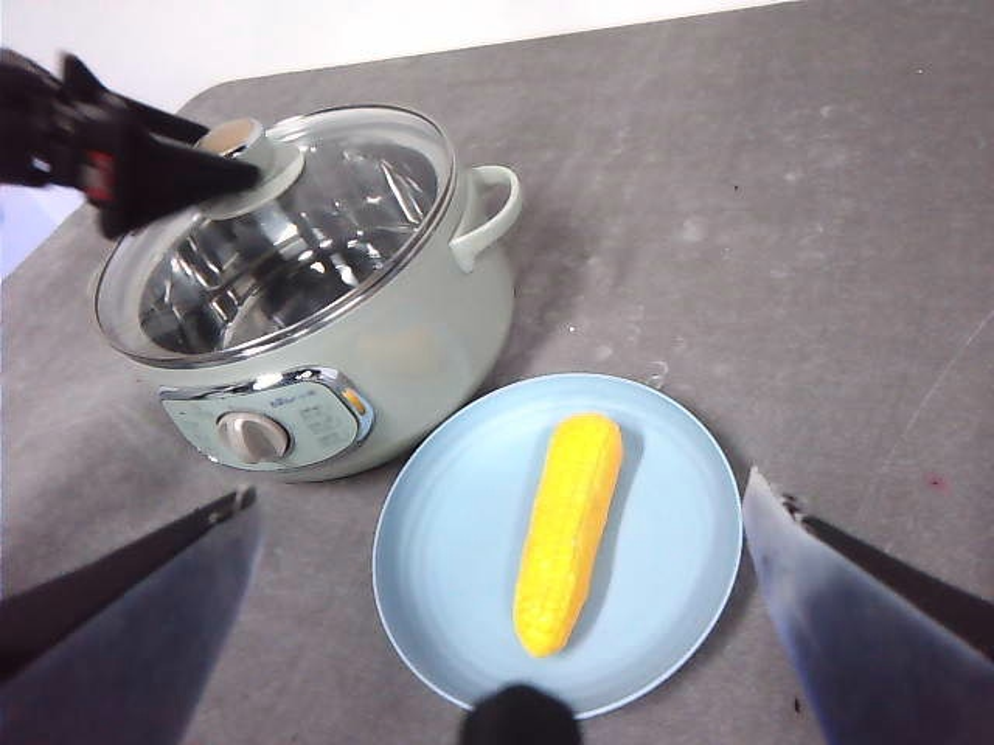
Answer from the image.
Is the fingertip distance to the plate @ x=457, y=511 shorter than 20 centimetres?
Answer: no
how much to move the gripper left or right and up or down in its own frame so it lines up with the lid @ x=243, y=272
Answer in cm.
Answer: left by 19.6 centimetres, down by 4.8 centimetres
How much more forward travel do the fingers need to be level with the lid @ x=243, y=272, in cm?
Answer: around 39.5 centimetres
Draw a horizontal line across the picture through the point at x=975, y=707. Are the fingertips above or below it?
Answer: above
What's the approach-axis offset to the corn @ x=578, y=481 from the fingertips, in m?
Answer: around 0.205 metres
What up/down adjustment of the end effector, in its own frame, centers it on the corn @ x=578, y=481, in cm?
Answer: down by 11.5 centimetres
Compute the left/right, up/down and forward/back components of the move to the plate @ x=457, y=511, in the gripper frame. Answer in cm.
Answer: left by 3.0 centimetres, down by 15.7 centimetres, forward by 24.3 centimetres
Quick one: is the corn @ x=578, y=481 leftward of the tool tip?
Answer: no
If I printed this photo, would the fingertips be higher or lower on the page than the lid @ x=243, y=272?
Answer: lower
